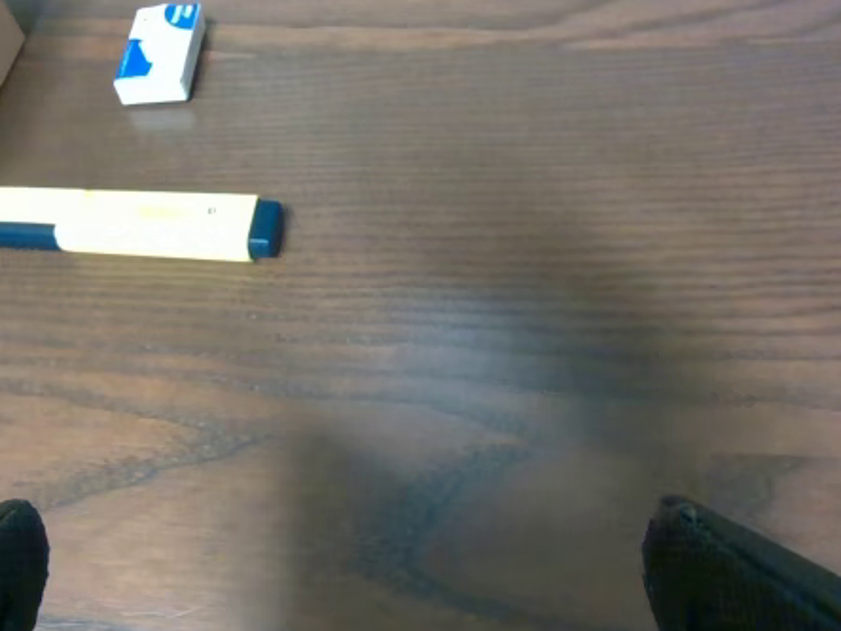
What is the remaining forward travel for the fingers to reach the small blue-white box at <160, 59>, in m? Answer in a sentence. The forward distance from the fingertips along the gripper's axis to the small blue-white box at <160, 59> is 0.220 metres.
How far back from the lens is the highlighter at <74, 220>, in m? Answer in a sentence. The distance from the camera to the highlighter at <74, 220> comes out to 0.229 metres.
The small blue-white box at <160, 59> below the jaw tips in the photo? No.
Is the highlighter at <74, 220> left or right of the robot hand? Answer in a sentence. To bring the tool in line with the highlighter at <74, 220>, nudge it left.
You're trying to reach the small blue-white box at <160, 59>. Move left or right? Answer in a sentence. Horizontally, the small blue-white box at <160, 59> is offset from the gripper to the left.
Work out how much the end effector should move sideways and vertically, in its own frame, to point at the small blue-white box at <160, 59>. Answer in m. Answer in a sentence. The sideways and vertical offset from the gripper's axis to the small blue-white box at <160, 59> is 0.081 metres left and 0.065 metres up.
